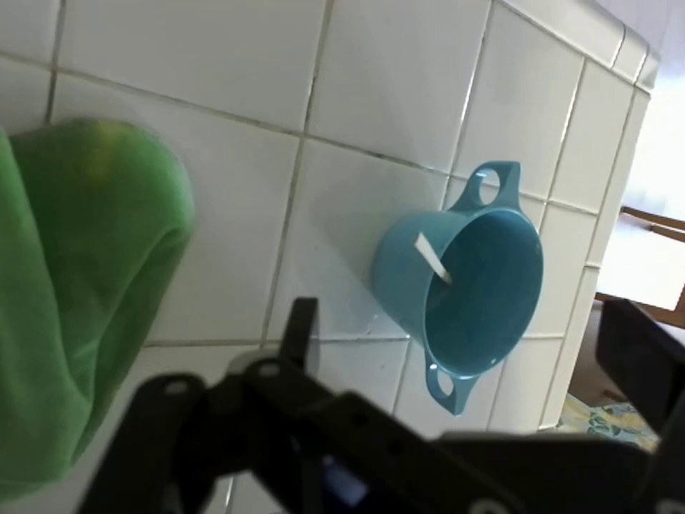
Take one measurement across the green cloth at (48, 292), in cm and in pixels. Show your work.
Real size ≈ 13.4 cm
Opposite edges: (48, 127), (48, 482)
Apparent size = 482 − 127 = 355 px
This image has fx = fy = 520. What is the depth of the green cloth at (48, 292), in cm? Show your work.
Depth = focal length × real size ÷ apparent size = 520 × 13.4 ÷ 355 = 19.6 cm
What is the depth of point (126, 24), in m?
0.210
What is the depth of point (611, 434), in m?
1.492
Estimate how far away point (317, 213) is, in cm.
28.4
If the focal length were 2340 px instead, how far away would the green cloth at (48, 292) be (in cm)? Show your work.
Depth = focal length × real size ÷ apparent size = 2340 × 13.4 ÷ 355 = 88.3 cm
